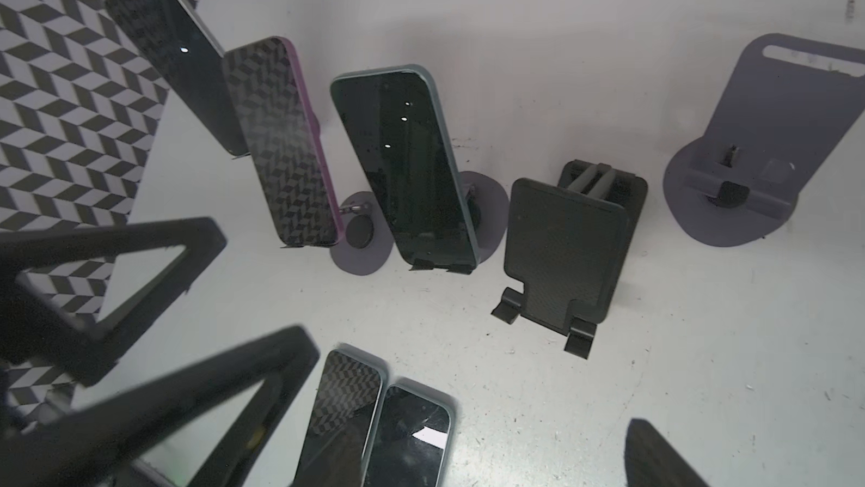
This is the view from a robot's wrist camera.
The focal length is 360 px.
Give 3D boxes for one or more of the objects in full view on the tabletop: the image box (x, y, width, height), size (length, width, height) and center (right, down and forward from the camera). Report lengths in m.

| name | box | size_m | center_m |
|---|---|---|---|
| black phone stand | [492, 160, 156, 199] | [0.131, 0.068, 0.111] | [0.097, -0.002, 0.238] |

